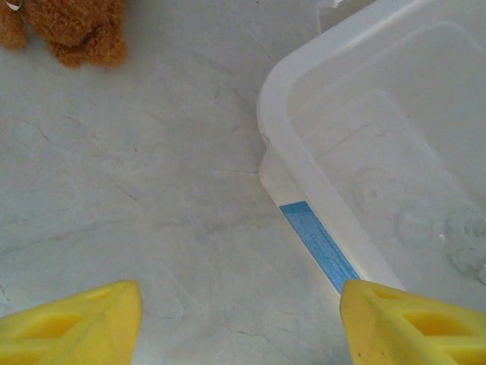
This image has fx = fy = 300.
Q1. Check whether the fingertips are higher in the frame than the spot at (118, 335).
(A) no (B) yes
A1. B

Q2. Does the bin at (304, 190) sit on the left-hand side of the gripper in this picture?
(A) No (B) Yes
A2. A

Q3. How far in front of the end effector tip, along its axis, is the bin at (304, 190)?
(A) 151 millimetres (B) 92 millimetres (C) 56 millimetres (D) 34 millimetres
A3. C

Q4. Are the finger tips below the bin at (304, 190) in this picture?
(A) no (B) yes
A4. B

